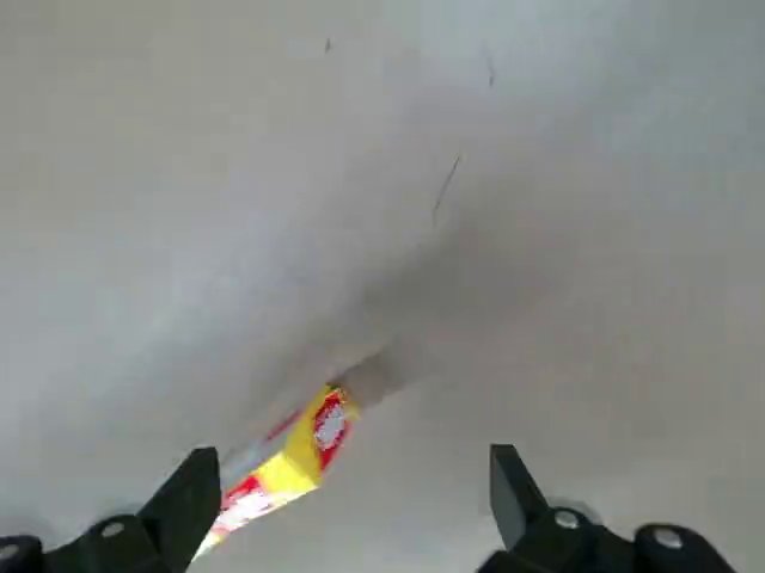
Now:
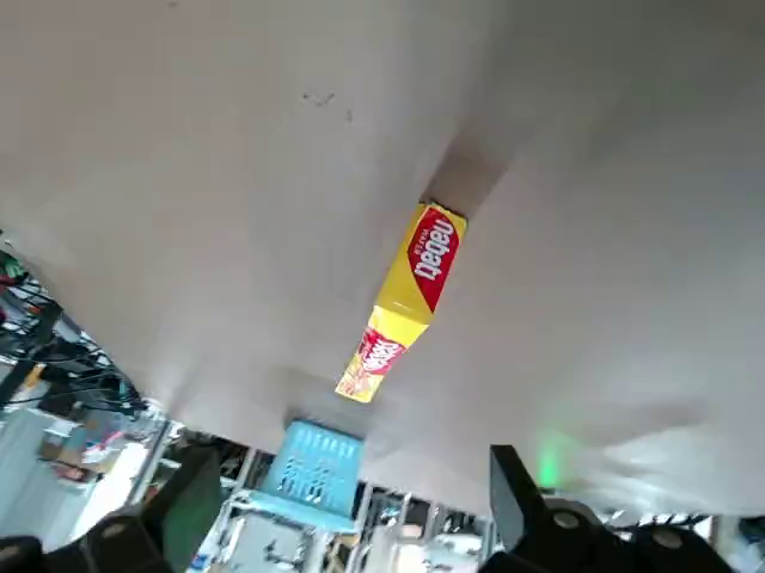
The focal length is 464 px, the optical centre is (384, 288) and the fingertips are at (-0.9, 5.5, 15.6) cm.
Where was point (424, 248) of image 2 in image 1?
[323, 423]
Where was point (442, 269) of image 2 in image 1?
[333, 444]
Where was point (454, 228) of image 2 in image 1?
[347, 416]
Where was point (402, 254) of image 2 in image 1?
[305, 419]
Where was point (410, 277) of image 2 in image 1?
[307, 439]
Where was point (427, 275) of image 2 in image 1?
[320, 445]
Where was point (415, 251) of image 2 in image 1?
[316, 421]
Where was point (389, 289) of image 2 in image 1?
[285, 444]
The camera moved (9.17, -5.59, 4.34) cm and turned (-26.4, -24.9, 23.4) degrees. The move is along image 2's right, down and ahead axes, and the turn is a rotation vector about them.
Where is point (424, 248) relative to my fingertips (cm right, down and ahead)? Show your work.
In image 1: (323, 423)
Lens distortion: small
Without the rotation = (323, 423) rotated by (26.4, 24.9, -23.4) degrees = (543, 179)
Shift in x = 543 - 424 = 119 px
Pixels from centre = 543 - 384 = 159 px
Depth = (focal length * move right - pixels from centre * move ahead) / shift = (464 * 9.17 - 159 * 4.34) / 119 = (4254.88 - 690.06) / 119 = 3564.82 / 119 = 30.0 cm
Right of the camera = (x - centre x) * depth / focal length = (424 - 384) * 30.0 / 464 = 2.6 cm
Down from the camera = (y - centre y) * depth / focal length = (248 - 288) * 30.0 / 464 = -2.6 cm
Offset = (right, down, depth) - fingertips = (2.6, -2.6, 30.0) - (-0.9, 5.5, 15.6) = (3.5, -8.1, 14.4) cm
Is that point where the fingertips would close? no
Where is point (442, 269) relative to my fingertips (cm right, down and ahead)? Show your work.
In image 1: (333, 444)
Lens distortion: small
Without the rotation = (333, 444) rotated by (26.4, 24.9, -23.4) degrees = (560, 194)
Shift in x = 560 - 442 = 118 px
Pixels from centre = 560 - 384 = 176 px
Depth = (focal length * move right - pixels from centre * move ahead) / shift = (464 * 9.17 - 176 * 4.34) / 118 = (4254.88 - 763.84) / 118 = 3491.04 / 118 = 29.6 cm
Right of the camera = (x - centre x) * depth / focal length = (442 - 384) * 29.6 / 464 = 3.7 cm
Down from the camera = (y - centre y) * depth / focal length = (269 - 288) * 29.6 / 464 = -1.2 cm
Offset = (right, down, depth) - fingertips = (3.7, -1.2, 29.6) - (-0.9, 5.5, 15.6) = (4.6, -6.7, 14.0) cm
Is that point where the fingertips would close? no
